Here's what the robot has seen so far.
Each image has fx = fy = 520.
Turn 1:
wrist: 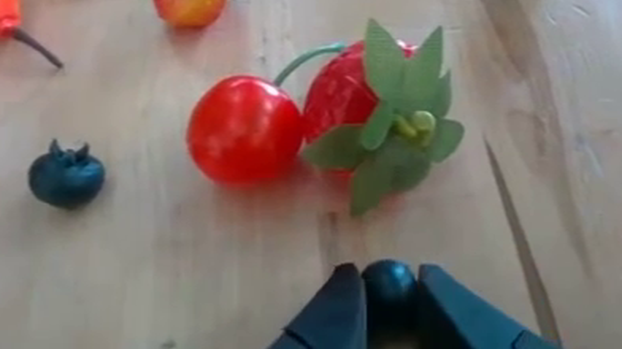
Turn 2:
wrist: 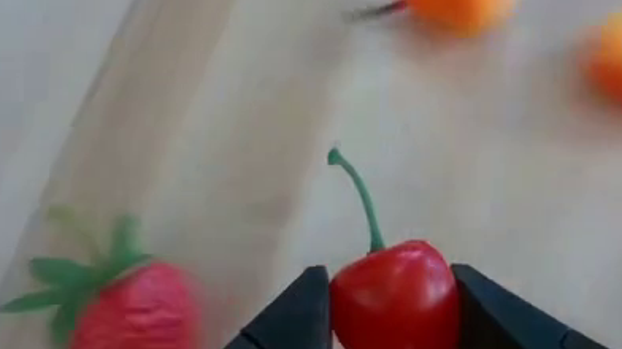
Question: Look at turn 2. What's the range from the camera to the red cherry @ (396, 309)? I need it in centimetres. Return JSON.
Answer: {"estimate_cm": 9.2}

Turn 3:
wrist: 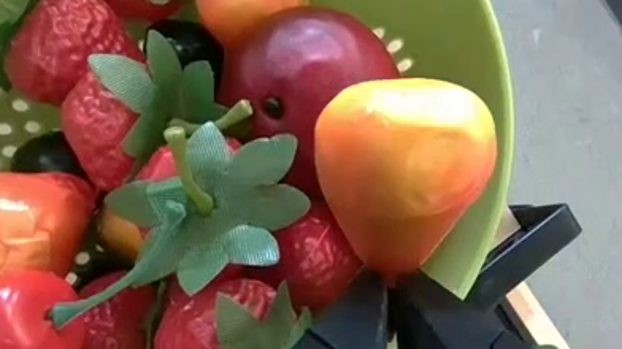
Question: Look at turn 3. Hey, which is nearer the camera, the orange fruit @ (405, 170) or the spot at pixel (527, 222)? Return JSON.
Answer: {"estimate": "orange fruit @ (405, 170)"}

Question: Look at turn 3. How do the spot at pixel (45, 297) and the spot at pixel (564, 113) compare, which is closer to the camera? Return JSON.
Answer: {"estimate": "spot at pixel (45, 297)"}

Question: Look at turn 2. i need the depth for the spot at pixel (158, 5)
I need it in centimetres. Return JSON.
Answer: {"estimate_cm": 18.1}

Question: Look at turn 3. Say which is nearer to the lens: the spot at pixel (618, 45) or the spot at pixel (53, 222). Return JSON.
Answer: {"estimate": "spot at pixel (53, 222)"}

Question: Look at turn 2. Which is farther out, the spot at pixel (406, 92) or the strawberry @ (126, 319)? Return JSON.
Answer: {"estimate": "spot at pixel (406, 92)"}

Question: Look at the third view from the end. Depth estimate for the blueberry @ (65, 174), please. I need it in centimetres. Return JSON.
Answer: {"estimate_cm": 12.0}

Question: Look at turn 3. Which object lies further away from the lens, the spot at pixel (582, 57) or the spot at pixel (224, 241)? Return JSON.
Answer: {"estimate": "spot at pixel (582, 57)"}

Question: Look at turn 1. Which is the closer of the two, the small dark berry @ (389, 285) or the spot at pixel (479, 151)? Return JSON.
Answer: {"estimate": "small dark berry @ (389, 285)"}

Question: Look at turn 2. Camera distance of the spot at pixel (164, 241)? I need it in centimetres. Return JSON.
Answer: {"estimate_cm": 14.7}

